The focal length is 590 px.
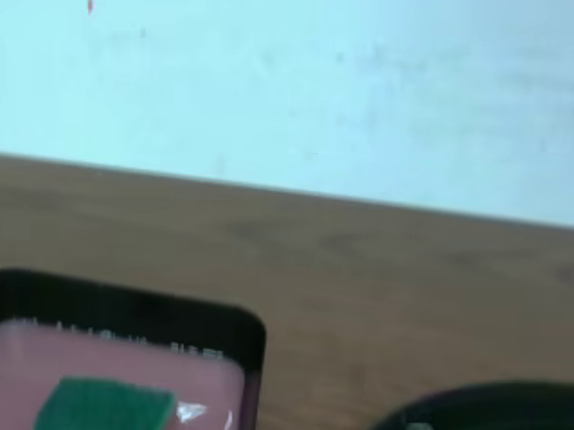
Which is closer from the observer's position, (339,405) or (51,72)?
(339,405)

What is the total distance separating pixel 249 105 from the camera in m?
0.584

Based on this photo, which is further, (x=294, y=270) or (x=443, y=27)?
(x=443, y=27)

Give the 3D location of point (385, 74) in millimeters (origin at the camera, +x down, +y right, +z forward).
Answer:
(-129, 88, 574)

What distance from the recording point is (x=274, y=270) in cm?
48.4

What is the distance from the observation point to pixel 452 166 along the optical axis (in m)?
0.617

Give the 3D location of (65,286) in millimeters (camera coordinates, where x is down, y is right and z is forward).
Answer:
(46, -142, 357)

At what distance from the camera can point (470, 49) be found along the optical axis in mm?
567

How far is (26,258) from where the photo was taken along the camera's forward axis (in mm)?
439

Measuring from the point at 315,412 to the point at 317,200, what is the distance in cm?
29.7

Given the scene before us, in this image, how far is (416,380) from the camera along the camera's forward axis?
0.394m

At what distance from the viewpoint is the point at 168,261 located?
47.1 cm

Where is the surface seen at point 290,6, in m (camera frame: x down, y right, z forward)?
(-0.188, 0.001, 0.545)

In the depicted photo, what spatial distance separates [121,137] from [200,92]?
9.7cm

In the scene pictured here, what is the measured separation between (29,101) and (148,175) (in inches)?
5.73

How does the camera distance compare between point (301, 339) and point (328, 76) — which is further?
point (328, 76)

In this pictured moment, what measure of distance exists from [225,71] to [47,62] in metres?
0.179

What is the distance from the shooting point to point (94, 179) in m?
0.585

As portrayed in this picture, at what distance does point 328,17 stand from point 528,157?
0.778ft

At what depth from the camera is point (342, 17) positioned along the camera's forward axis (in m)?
0.551

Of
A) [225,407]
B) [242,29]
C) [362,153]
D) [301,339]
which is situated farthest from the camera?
[362,153]

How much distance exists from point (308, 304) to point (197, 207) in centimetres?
16.9

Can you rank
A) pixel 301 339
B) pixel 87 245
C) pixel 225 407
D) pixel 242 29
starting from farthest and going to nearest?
1. pixel 242 29
2. pixel 87 245
3. pixel 301 339
4. pixel 225 407
